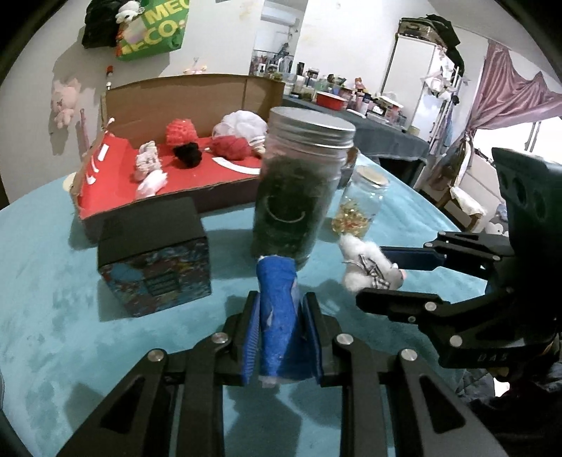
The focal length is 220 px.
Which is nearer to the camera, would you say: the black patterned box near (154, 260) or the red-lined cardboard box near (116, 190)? the black patterned box
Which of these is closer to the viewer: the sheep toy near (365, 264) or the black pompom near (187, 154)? the sheep toy
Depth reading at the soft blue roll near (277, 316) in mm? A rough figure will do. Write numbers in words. one hundred two millimetres
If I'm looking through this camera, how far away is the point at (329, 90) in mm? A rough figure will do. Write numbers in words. one thousand one hundred fifty-seven millimetres
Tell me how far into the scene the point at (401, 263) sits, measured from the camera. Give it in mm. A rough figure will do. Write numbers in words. one hundred fifty millimetres
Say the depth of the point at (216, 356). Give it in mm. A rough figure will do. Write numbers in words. sixty-eight millimetres
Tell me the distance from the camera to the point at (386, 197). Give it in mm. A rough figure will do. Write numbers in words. three hundred forty-two millimetres
